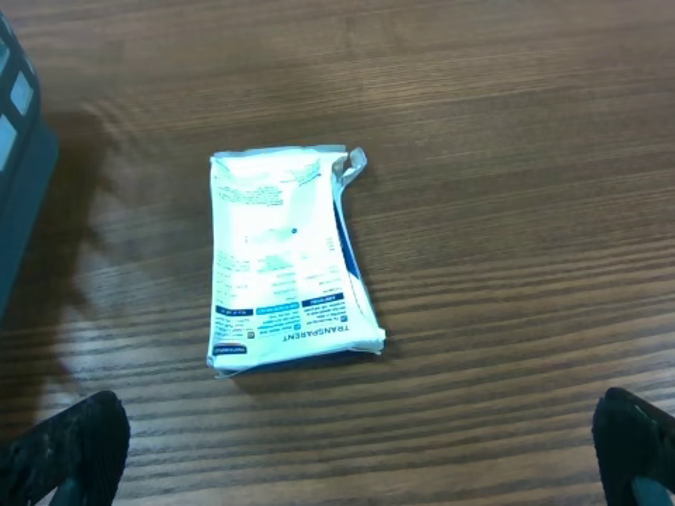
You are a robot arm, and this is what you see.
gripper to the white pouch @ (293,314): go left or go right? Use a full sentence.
To center on the white pouch @ (293,314), the arm must translate left.
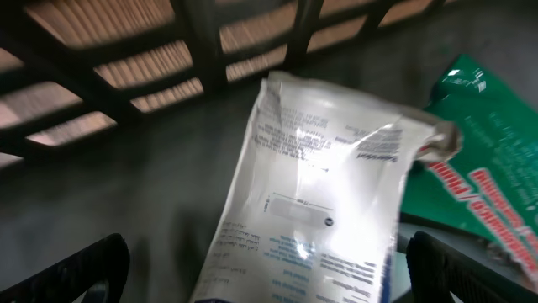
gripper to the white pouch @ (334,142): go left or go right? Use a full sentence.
To center on the white pouch @ (334,142), the arm must translate right.
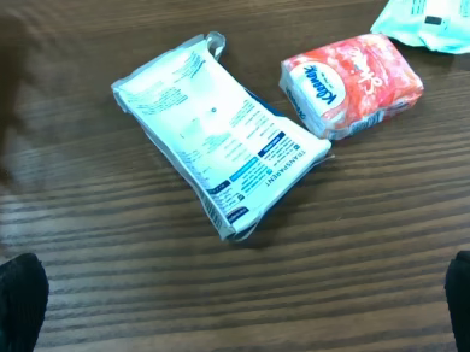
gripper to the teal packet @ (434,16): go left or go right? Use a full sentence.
To center on the teal packet @ (434,16), the arm must translate right.
